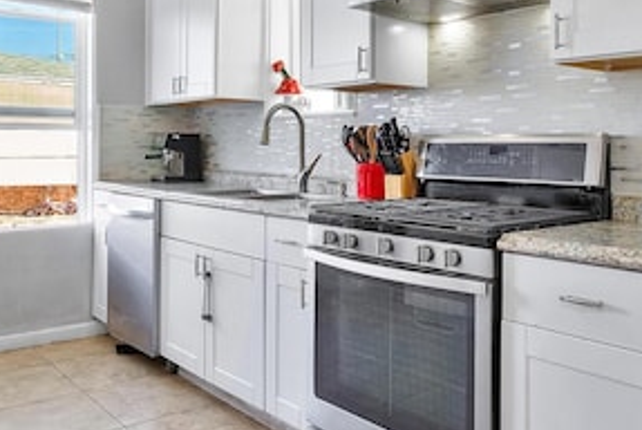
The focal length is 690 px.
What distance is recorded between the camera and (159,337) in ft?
11.3

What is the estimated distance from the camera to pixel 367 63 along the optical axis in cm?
269

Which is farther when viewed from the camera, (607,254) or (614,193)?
(614,193)

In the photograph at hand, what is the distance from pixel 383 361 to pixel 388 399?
0.11m

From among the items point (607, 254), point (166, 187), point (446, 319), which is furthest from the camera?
point (166, 187)

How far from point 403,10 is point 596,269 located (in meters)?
1.36

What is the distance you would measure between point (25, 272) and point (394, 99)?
235 cm

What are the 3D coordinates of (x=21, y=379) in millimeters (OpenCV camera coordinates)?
(-1455, 787, 3428)

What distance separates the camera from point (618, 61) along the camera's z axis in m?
2.02

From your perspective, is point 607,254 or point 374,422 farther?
point 374,422

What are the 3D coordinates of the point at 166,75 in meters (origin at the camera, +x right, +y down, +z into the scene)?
(-0.92, -0.84, 4.04)

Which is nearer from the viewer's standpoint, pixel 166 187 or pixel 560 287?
pixel 560 287

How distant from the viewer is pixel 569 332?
169 cm

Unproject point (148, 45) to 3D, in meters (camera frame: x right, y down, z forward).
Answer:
(-1.08, -1.07, 4.25)

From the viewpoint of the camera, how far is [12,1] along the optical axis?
3804 mm

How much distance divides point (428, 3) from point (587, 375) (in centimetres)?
142

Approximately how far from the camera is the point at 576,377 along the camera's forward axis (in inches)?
66.4

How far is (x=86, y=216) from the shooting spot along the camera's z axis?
13.8ft

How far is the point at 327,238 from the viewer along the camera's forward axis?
2.28 metres

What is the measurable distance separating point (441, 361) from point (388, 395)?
0.26 meters

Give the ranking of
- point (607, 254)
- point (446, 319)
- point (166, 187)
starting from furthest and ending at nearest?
point (166, 187) > point (446, 319) > point (607, 254)

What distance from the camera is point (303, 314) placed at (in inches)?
99.6

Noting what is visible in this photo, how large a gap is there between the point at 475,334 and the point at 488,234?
10.7 inches
